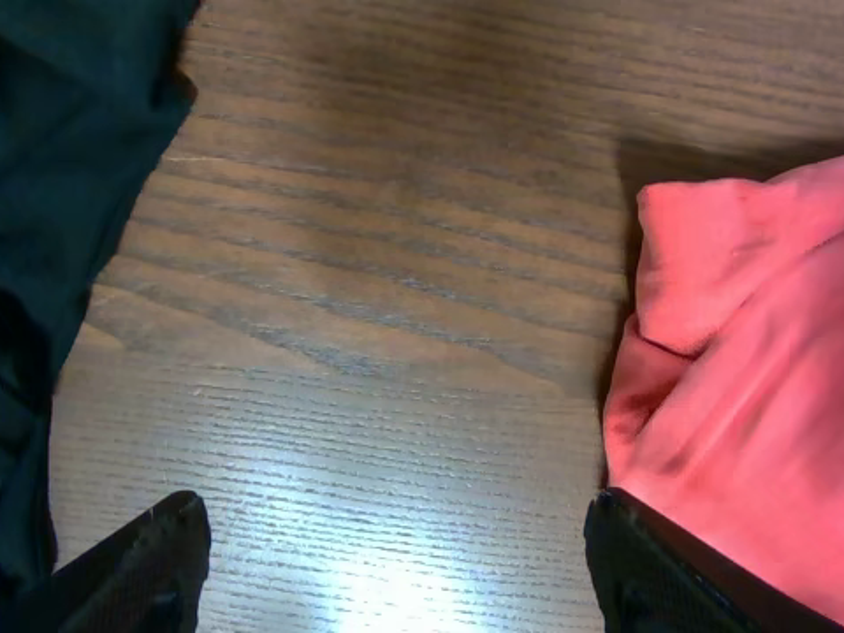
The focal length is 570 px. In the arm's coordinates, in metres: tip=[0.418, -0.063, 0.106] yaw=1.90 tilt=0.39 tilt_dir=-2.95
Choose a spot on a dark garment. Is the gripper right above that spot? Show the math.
Dark garment: pixel (11, 102)
Where the gripper would land: (380, 387)
Error right in the image: about -0.121 m
Error up in the image: about 0.096 m
Image right, in the arm's axes = (cos(yaw), sin(yaw)) = (cos(1.90), sin(1.90)) = (-0.323, 0.946)
Image up, in the arm's axes = (-sin(yaw), cos(yaw)) = (-0.946, -0.323)
Move = error right * image right + error up * image up = -0.121 * (-0.323, 0.946) + 0.096 * (-0.946, -0.323) = (-0.052, -0.145) m
Target = tip + move = (0.418, -0.063) + (-0.052, -0.145) = (0.366, -0.208) m
Distance to move = sqrt((-0.052)^2 + (-0.145)^2) = 0.154 m
Lined up (within 0.02 m)? 0.154 >= 0.02, so no
